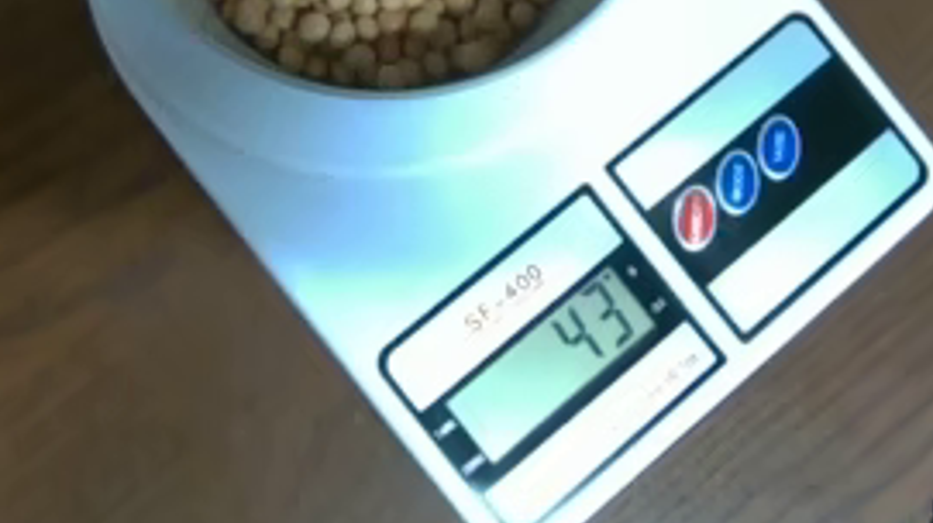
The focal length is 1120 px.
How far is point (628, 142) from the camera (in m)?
0.279
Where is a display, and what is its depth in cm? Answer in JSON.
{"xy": [597, 325], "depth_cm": 27.1}
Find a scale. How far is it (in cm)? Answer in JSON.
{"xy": [559, 235], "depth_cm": 27.3}
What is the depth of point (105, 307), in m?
0.285
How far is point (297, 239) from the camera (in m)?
0.267
